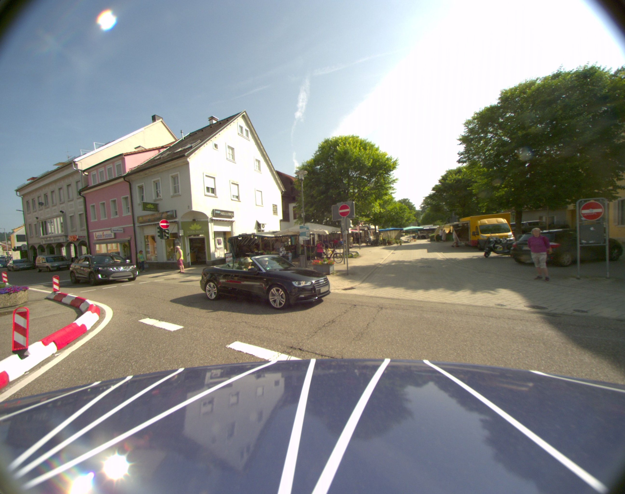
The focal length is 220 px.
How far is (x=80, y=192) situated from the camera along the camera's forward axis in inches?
903

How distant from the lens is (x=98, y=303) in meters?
7.81

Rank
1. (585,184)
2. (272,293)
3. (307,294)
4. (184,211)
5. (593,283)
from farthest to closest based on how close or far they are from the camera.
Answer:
(184,211) → (585,184) → (593,283) → (307,294) → (272,293)

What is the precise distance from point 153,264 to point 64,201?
18236mm

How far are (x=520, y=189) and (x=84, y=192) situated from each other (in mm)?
34746

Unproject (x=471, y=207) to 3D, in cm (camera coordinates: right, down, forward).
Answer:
(1877, -505, 2616)

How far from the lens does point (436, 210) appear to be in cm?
2957

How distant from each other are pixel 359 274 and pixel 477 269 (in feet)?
18.6

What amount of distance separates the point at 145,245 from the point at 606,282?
1023 inches

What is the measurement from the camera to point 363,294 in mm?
7808

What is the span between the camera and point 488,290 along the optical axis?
7.24 m

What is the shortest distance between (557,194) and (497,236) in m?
5.99

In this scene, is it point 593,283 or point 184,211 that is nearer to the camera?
point 593,283

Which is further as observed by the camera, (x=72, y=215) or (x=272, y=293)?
(x=72, y=215)

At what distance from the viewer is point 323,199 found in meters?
15.3

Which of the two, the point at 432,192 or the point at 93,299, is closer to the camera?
the point at 93,299

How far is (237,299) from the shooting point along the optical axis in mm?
6047

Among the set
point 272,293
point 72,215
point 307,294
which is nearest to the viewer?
point 272,293

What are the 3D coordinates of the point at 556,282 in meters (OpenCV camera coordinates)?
(8.45, 1.14, 7.64)

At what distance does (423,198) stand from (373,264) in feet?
68.2

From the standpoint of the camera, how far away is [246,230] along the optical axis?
1982cm

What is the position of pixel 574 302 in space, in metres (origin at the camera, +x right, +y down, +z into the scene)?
(6.88, 1.40, 5.79)

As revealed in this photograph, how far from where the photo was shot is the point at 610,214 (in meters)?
15.4
